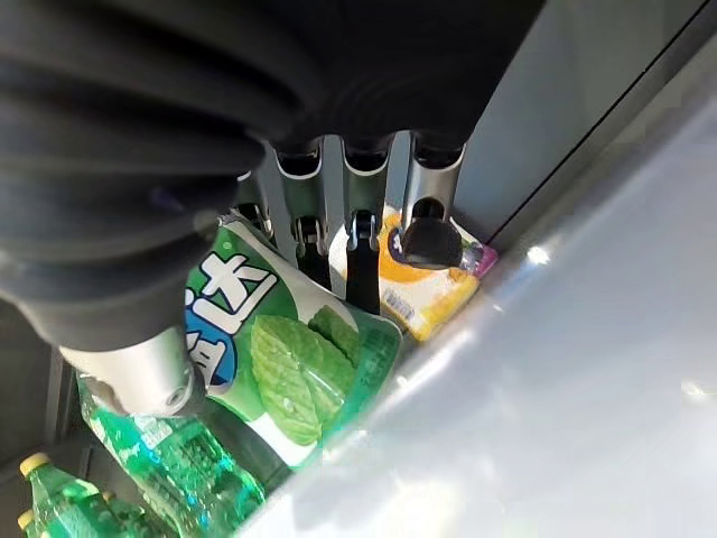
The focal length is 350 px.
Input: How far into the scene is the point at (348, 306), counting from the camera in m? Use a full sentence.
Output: From where the picture was taken, the point at (348, 306) is about 0.099 m away.
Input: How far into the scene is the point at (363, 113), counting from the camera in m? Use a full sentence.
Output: From where the picture was taken, the point at (363, 113) is about 0.070 m away.
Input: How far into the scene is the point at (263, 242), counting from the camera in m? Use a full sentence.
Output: From where the picture was taken, the point at (263, 242) is about 0.106 m away.
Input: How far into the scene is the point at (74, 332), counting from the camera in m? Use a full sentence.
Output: From where the picture was taken, the point at (74, 332) is about 0.061 m away.
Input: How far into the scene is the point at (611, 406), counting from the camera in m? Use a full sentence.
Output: From where the picture was taken, the point at (611, 406) is about 0.112 m away.
